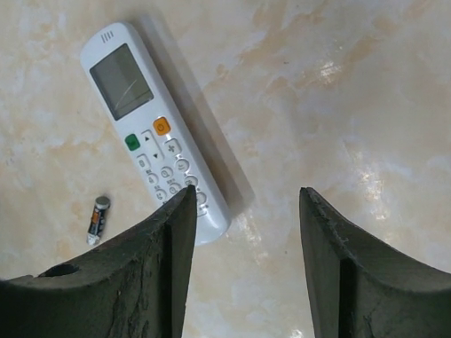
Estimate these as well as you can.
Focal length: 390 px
1. left shift needed to align gripper with the battery at x=101, y=207?
yep
2. how far forward along the tool axis is the white remote control at x=114, y=58 relative to the finger tips
(Unit: meters)
0.105 m
3. Along the gripper's forward direction, how far do the fingertips have left to the battery at x=101, y=207? (Unit: meters)
0.067 m
4. Horizontally speaking, is the white remote control at x=114, y=58 right of the tool tip?
nope
